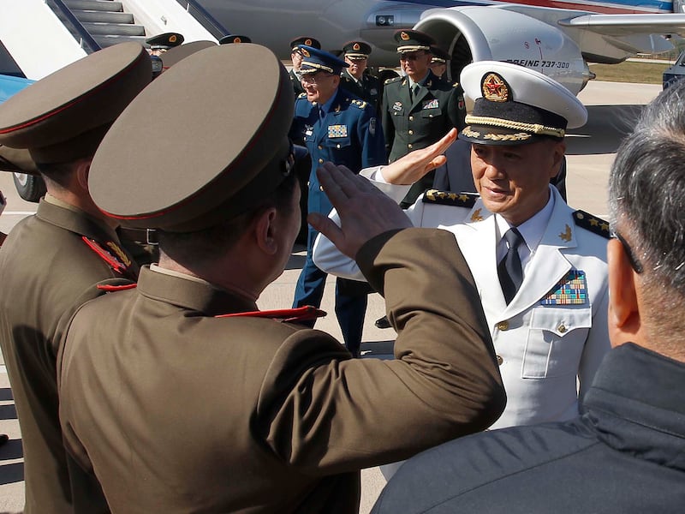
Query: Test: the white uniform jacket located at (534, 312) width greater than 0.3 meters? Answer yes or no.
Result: yes
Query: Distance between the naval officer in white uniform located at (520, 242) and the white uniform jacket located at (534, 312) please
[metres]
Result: 0.20
